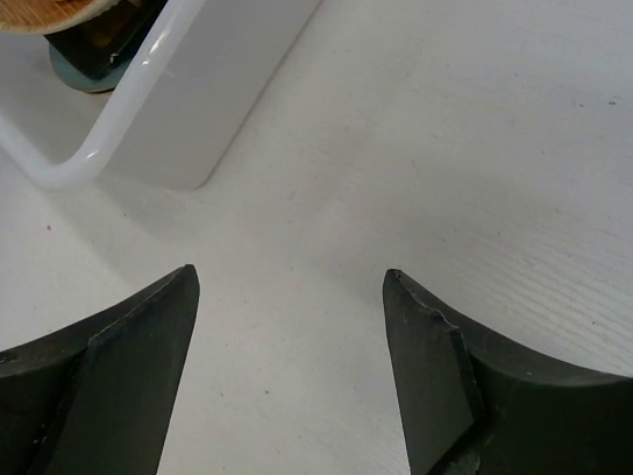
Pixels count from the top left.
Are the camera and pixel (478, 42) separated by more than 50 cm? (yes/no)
No
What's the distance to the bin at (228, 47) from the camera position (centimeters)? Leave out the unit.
29.5
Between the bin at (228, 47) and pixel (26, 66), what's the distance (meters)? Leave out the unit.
0.326
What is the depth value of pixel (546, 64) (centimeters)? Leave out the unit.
28.0
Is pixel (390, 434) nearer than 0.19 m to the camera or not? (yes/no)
No
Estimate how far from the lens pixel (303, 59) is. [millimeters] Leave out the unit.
359
